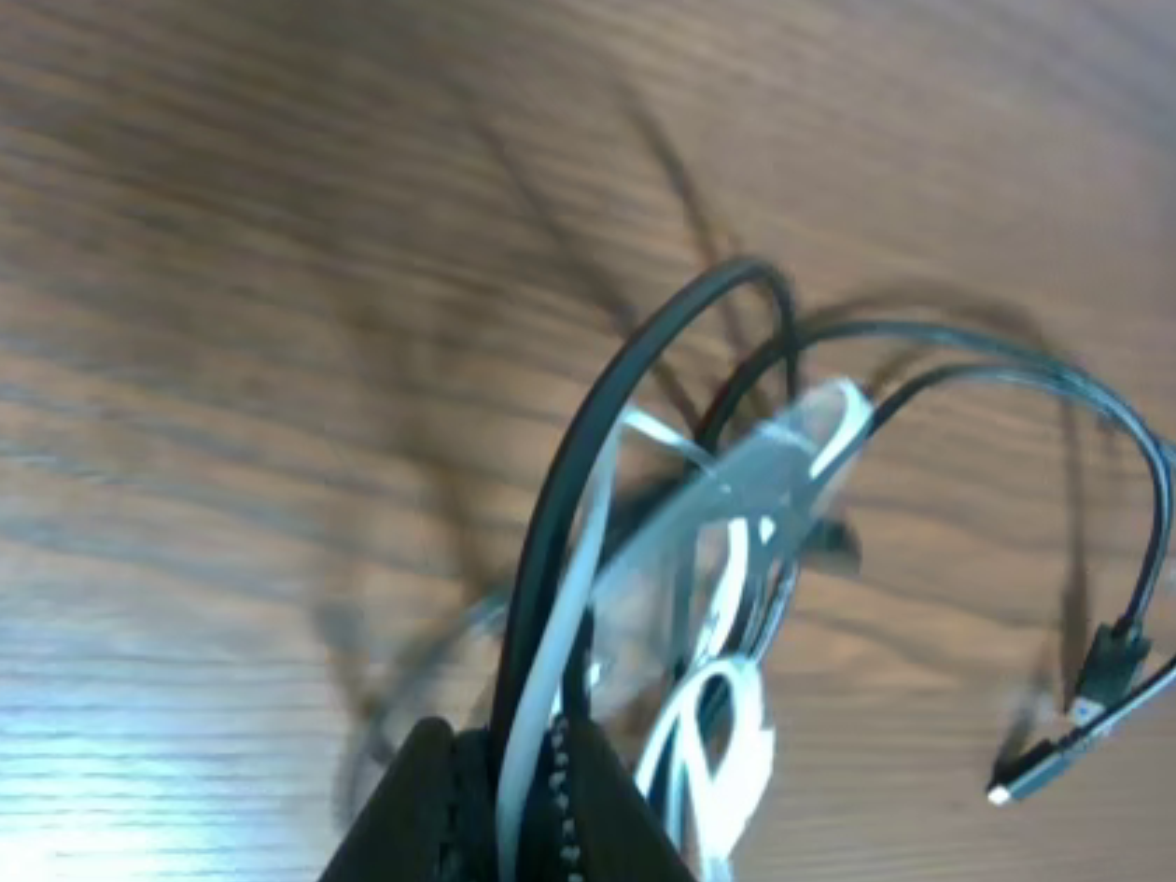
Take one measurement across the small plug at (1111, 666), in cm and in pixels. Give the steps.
Actual size ≈ 3.7 cm
Endpoints: (1090, 720), (1130, 621)
Size in the image = √((1130 − 1090)² + (720 − 621)²) = 107 px
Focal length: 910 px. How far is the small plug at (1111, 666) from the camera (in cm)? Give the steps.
Distance from the camera = focal length × actual size ÷ size in the image = 910 × 3.7 ÷ 107 = 31.5 cm
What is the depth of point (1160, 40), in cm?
31.4
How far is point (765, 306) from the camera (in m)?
0.250
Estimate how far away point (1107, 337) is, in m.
0.310
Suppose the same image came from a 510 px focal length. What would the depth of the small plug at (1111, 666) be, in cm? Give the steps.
Distance from the camera = focal length × actual size ÷ size in the image = 510 × 3.7 ÷ 107 = 17.6 cm
